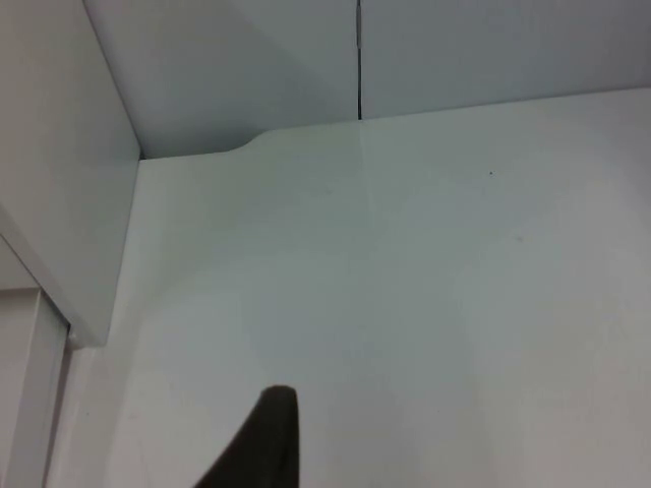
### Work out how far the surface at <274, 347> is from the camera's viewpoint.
I'd say 56.2 cm.

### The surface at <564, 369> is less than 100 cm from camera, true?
Yes

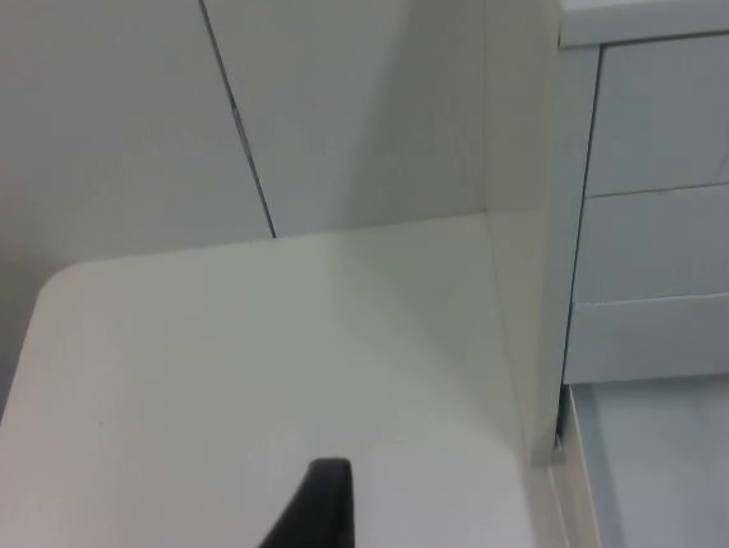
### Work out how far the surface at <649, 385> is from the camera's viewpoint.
I'd say 53.1 cm.

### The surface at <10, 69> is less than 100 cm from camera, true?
Yes

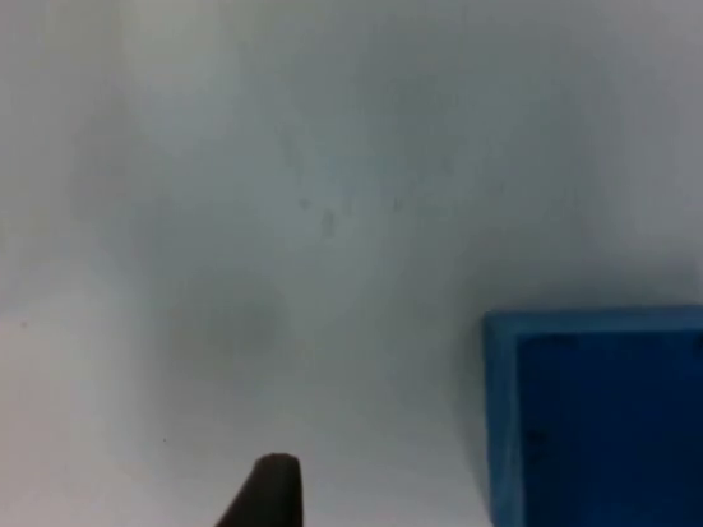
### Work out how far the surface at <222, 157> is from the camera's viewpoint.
I'd say 19.6 cm.

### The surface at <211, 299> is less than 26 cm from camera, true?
Yes

